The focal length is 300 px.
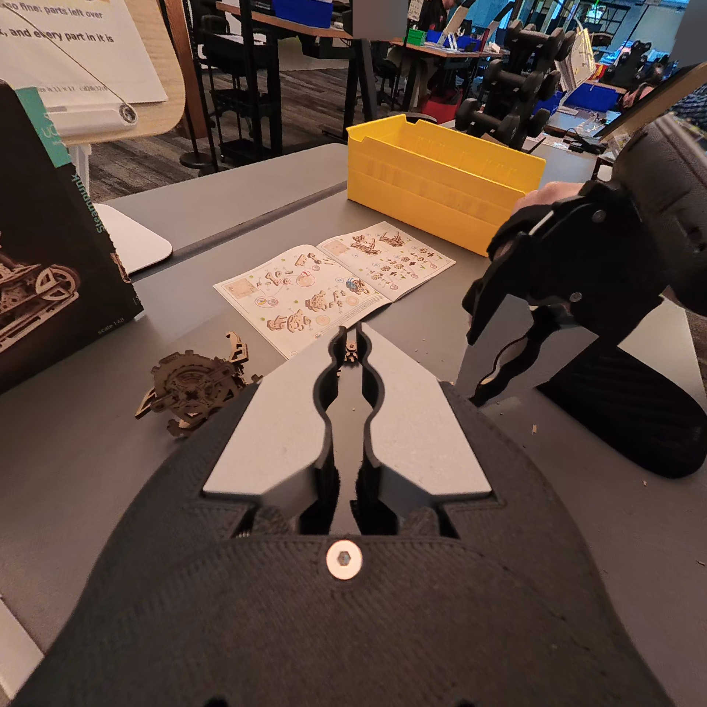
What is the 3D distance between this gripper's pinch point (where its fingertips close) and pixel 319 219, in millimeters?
374

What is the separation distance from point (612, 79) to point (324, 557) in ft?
14.351

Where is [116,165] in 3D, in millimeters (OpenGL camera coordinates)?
(-1589, 1259, -1987)

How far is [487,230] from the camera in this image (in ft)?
1.434

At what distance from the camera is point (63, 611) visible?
153mm

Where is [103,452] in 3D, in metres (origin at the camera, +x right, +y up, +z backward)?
(-0.172, -0.068, -0.204)

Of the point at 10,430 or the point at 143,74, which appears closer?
the point at 10,430

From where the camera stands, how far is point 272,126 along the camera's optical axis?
218.4cm

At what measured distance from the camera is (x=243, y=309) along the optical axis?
313mm

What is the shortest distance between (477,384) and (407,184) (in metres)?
0.369

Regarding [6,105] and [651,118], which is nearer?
[6,105]

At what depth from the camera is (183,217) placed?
0.410 meters

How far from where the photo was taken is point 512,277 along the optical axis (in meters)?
0.174

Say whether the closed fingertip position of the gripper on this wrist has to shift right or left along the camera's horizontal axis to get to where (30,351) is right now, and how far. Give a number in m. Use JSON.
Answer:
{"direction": "left", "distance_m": 0.239}

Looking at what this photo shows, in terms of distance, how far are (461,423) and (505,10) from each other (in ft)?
22.453

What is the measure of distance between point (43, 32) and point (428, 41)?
496.2cm

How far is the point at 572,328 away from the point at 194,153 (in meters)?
2.756

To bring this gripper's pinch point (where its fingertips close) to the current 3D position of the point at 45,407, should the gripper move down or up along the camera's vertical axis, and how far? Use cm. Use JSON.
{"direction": "down", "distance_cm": 5.4}

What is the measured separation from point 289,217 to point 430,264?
0.745 feet

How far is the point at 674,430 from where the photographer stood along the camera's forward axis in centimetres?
27.1

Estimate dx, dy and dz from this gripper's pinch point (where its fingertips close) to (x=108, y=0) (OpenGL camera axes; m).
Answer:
(-0.188, 0.257, -0.075)

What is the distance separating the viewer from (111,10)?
23.0cm

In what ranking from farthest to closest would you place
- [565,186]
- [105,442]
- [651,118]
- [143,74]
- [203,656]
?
[651,118] > [143,74] > [105,442] > [565,186] > [203,656]

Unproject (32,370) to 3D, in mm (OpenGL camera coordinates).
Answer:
(-247, -13, -228)

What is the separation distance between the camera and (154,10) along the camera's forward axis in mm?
253

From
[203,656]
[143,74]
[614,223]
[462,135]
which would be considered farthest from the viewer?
[462,135]
